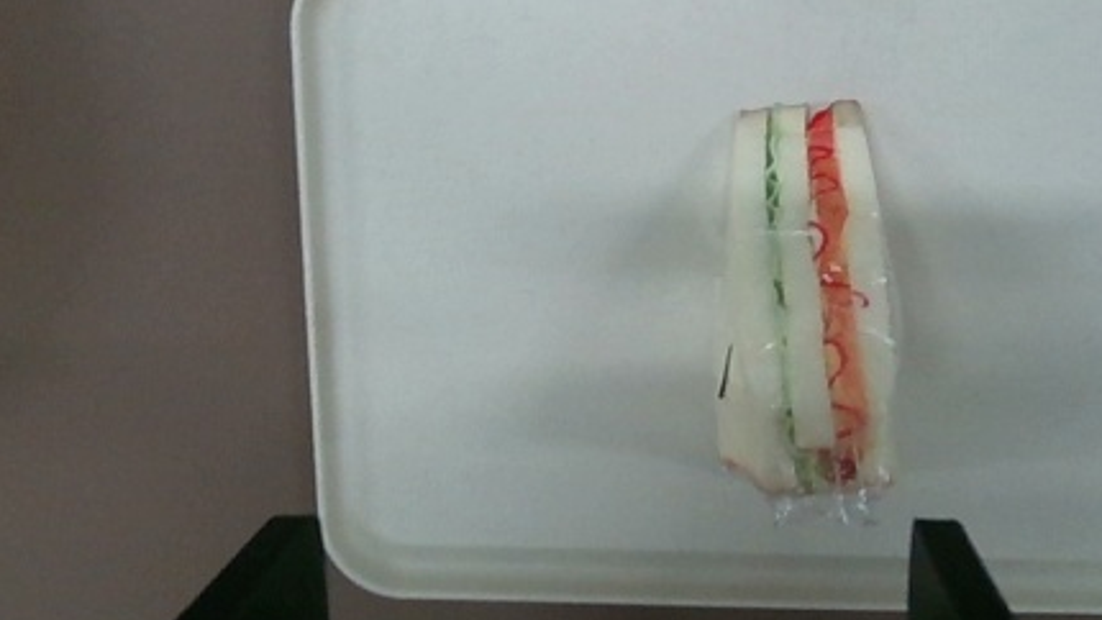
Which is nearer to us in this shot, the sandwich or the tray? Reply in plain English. Measured from the camera, the closer of the sandwich and the tray is the sandwich.
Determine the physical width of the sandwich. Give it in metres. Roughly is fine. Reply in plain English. The true width of the sandwich is 0.06 metres.
